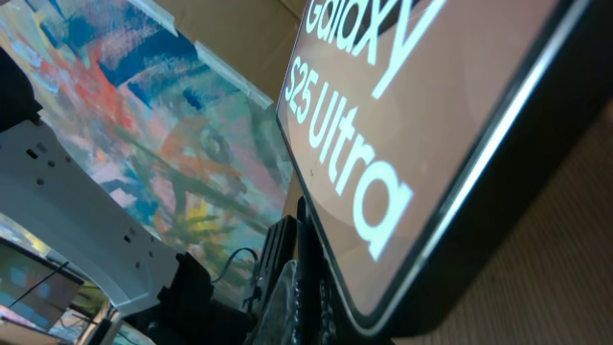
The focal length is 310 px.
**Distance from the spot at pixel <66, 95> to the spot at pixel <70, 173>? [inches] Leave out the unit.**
34.1

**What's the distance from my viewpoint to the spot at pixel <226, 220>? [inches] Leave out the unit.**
47.6

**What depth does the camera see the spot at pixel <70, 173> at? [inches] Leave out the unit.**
10.3

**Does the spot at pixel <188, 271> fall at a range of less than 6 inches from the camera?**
Nope.

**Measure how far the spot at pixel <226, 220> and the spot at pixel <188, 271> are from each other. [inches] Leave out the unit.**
34.9

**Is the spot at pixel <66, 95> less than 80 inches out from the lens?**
Yep.

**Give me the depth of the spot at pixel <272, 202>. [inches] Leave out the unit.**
42.9

